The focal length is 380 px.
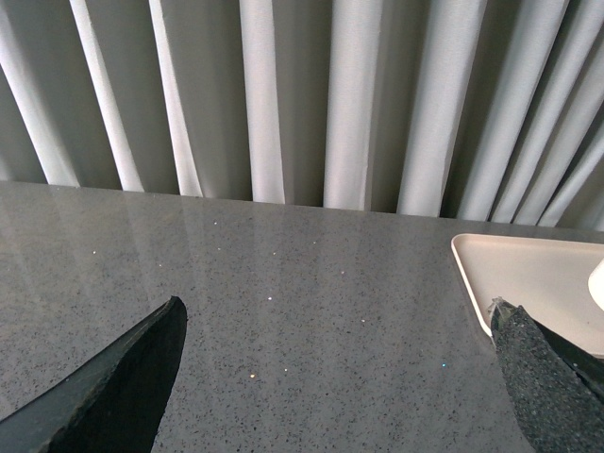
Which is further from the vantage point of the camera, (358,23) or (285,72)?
(285,72)

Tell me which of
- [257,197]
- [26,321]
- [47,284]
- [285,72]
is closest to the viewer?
[26,321]

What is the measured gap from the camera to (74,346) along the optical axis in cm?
39.5

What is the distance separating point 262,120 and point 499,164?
375 millimetres

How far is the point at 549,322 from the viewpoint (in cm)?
43.8

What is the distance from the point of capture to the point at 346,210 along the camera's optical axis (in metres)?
0.670

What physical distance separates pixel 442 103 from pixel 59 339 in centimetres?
56.3

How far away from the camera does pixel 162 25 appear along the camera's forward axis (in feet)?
1.661

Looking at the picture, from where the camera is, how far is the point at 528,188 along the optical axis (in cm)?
60.4

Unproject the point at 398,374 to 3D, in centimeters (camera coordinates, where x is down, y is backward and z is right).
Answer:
(14.2, -37.5, 9.8)

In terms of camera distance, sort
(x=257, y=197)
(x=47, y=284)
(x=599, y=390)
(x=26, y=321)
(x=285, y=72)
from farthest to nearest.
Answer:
(x=257, y=197), (x=285, y=72), (x=47, y=284), (x=26, y=321), (x=599, y=390)

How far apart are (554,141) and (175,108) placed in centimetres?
57.3

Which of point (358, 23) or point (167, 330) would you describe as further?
point (358, 23)

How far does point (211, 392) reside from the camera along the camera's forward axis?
35.2 cm

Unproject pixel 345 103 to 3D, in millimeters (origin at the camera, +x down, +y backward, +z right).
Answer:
(-190, -554, 66)

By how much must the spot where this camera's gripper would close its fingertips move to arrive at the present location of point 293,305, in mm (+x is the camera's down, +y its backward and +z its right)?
(67, -352, -19)

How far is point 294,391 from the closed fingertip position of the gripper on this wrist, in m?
0.285

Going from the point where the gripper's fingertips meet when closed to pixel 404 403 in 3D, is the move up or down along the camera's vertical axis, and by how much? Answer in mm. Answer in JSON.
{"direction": "down", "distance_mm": 138}

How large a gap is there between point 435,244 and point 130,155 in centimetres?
53.6

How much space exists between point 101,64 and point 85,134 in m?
0.182

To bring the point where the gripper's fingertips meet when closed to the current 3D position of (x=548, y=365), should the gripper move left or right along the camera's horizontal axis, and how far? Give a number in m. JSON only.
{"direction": "right", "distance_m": 0.042}

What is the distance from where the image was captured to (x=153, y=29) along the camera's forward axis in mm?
563

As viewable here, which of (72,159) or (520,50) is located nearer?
(520,50)

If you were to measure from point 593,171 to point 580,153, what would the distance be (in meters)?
0.034

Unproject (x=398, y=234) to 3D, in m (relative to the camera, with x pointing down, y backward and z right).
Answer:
(0.004, -0.604, 0.156)

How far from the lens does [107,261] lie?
523 millimetres

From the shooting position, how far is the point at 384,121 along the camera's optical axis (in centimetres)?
58.5
